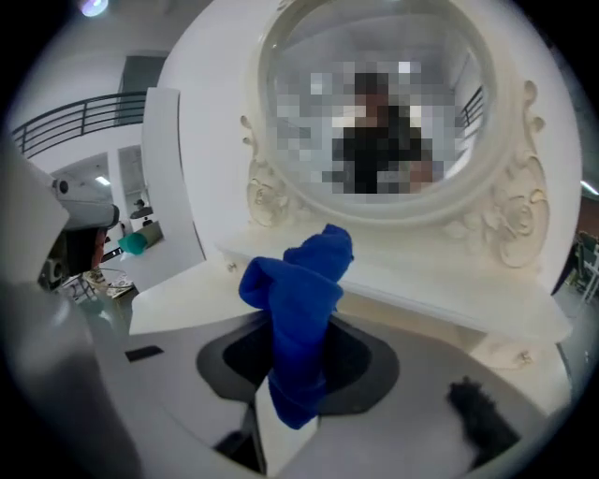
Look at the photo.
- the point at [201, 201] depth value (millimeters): 716
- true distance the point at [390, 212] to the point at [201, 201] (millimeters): 914
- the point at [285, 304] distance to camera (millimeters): 76
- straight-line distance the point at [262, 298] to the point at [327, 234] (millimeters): 67
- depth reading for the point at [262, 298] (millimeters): 97
